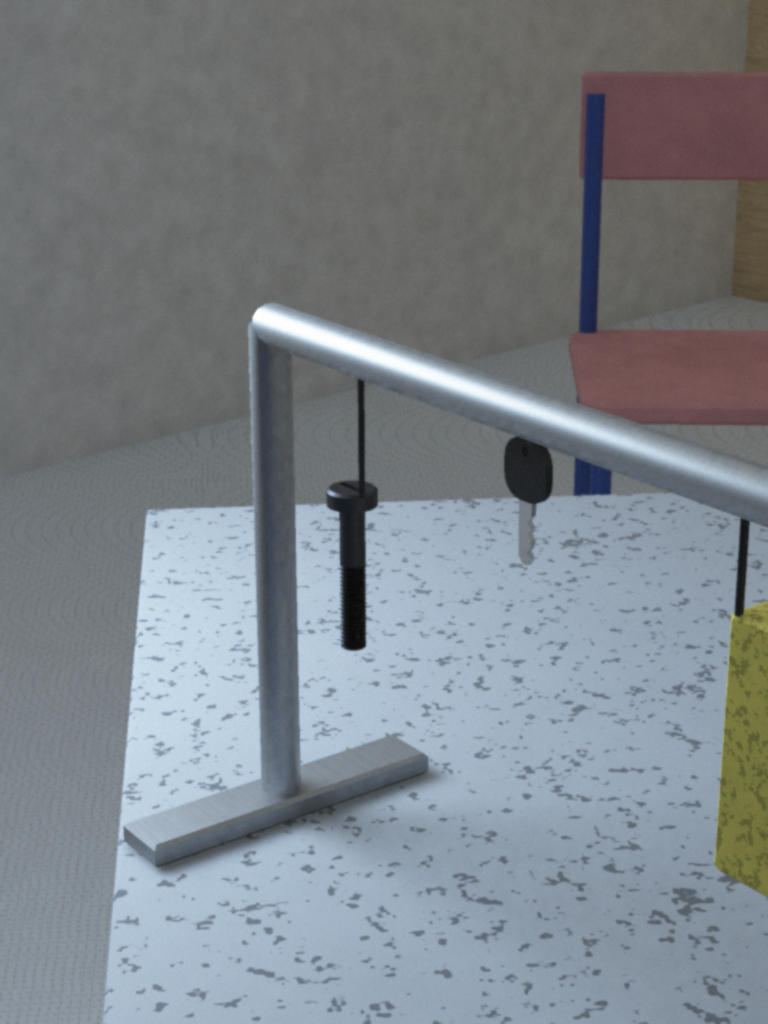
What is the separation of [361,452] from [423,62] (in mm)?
3504

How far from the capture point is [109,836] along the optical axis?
2339 mm

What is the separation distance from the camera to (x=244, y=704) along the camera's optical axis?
1.038 m

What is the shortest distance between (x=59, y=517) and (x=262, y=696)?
2617 mm

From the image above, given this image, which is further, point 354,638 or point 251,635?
point 251,635

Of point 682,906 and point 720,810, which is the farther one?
point 682,906

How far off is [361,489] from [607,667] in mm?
323

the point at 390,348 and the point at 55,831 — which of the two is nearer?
the point at 390,348

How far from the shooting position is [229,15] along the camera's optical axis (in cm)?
377.9

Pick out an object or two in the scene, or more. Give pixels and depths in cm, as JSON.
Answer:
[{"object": "key", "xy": [527, 486], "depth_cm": 71.8}]

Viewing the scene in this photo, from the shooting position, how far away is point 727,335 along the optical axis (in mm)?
2857

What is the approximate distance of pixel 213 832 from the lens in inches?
34.81

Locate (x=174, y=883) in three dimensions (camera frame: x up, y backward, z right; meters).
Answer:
(-0.170, -0.858, -0.096)

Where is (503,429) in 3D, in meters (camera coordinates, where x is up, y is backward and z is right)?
(0.031, -0.711, 0.045)

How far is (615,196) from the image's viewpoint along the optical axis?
472.1 cm

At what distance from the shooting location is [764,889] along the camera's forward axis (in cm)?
65.4

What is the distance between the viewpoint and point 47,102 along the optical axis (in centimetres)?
354.4

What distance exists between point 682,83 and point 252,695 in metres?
1.924
